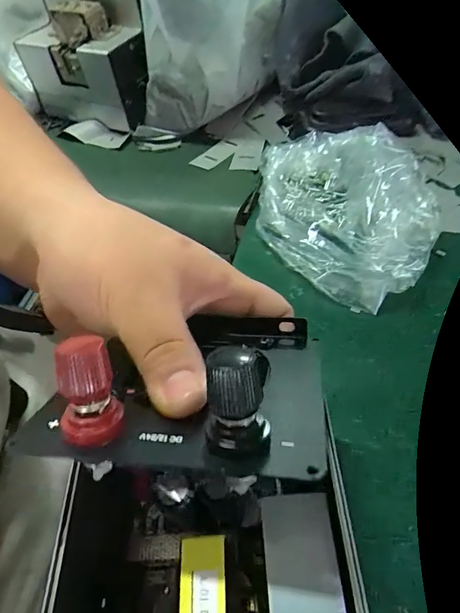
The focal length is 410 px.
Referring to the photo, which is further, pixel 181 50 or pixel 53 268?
pixel 181 50

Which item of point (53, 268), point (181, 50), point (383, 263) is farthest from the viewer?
point (181, 50)

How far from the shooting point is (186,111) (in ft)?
1.26

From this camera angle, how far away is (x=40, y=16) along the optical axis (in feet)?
1.55

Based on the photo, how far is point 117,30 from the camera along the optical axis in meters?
0.40

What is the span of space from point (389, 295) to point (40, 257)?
203mm

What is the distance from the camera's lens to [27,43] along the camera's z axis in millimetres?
418

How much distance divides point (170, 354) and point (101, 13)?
397mm

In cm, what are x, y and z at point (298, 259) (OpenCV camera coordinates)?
(4.8, -3.3, 28.9)

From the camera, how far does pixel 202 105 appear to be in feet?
1.23

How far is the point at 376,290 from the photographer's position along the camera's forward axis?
0.865ft

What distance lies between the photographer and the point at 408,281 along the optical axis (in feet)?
0.87

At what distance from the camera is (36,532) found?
0.693ft

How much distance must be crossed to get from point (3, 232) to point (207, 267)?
0.320ft

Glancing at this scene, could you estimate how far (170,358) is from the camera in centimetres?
14.5

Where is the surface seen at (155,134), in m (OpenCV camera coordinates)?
(-0.073, -0.170, 0.408)

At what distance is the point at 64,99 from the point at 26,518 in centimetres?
39.8

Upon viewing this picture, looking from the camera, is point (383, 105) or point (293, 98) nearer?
point (383, 105)

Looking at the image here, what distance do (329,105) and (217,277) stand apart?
273 mm

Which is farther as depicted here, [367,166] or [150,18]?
[150,18]

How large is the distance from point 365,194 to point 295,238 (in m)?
0.06

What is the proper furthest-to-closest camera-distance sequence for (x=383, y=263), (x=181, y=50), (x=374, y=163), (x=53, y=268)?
1. (x=181, y=50)
2. (x=374, y=163)
3. (x=383, y=263)
4. (x=53, y=268)

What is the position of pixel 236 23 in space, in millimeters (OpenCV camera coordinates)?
(6, -246, 358)
